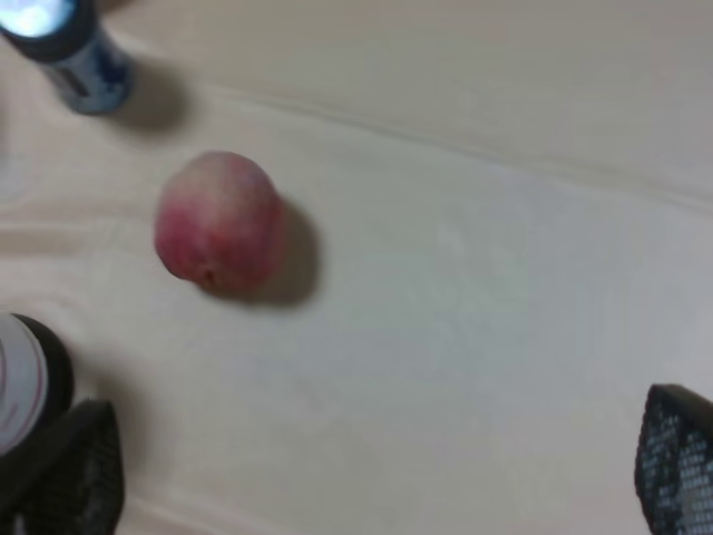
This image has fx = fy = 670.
Input: The bottle at x=66, y=51 — how much sideways and how much up or down to line up (mm)? Return JSON. Use signs: + is right and up.
Output: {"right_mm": -149, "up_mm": 46}
Input: Measured only along the gripper's pointing direction, how far away from the fingertips is the bottle at x=66, y=51 (mm)? Return JSON.
Output: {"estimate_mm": 261}
